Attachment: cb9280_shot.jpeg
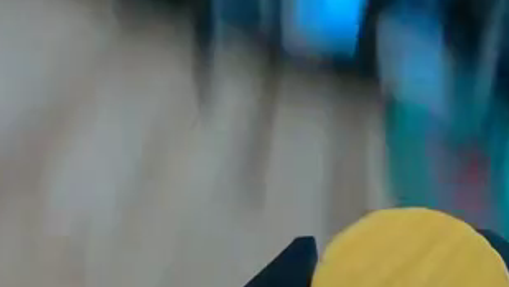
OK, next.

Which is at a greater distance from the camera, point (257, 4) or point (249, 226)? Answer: point (257, 4)
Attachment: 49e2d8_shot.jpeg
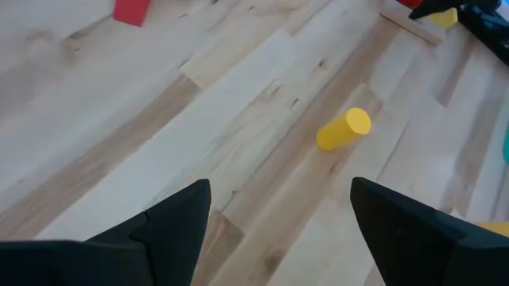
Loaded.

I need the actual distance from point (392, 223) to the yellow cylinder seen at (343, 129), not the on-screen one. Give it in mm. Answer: 193
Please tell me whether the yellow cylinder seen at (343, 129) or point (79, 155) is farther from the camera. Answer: yellow cylinder seen at (343, 129)
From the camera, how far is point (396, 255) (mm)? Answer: 77
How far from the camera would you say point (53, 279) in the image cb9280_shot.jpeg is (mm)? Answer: 276
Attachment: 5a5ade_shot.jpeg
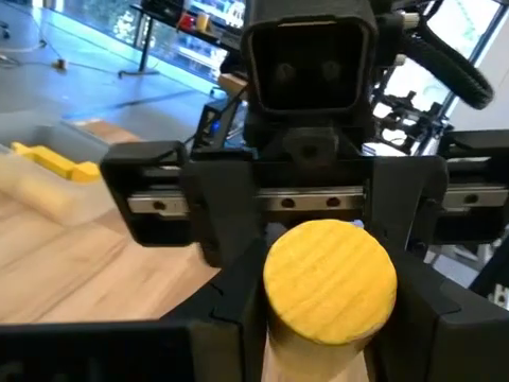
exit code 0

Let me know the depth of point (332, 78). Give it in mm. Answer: 138
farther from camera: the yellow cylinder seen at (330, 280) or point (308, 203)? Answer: point (308, 203)
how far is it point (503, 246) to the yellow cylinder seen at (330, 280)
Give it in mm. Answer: 502
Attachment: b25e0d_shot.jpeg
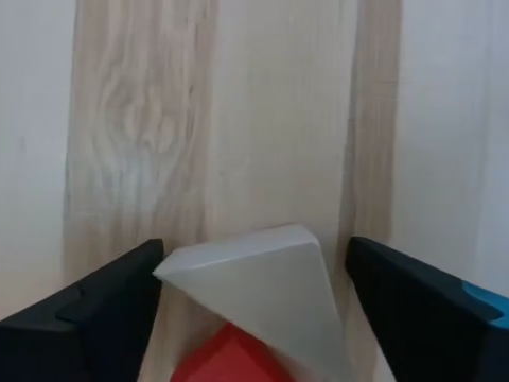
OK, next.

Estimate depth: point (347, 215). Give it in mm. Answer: 110
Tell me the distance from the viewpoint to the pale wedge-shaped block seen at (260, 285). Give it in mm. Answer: 86
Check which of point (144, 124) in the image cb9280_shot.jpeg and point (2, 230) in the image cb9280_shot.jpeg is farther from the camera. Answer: point (144, 124) in the image cb9280_shot.jpeg
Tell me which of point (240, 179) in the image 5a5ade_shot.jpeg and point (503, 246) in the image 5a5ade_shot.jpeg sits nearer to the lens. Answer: point (240, 179) in the image 5a5ade_shot.jpeg
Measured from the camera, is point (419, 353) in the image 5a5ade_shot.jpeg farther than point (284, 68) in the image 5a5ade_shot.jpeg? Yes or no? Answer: no
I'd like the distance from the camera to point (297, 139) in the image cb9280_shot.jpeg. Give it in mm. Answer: 442
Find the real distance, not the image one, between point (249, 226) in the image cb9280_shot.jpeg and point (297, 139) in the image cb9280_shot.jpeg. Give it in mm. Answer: 117
